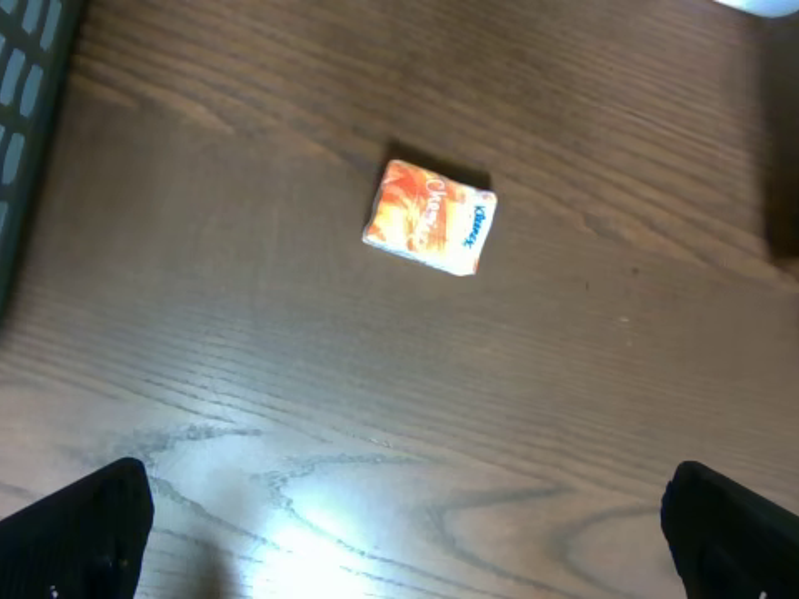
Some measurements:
Question: What's the remaining forward stroke to the orange packet seen at 430,222?
Options: 0.25 m | 0.14 m
Answer: 0.25 m

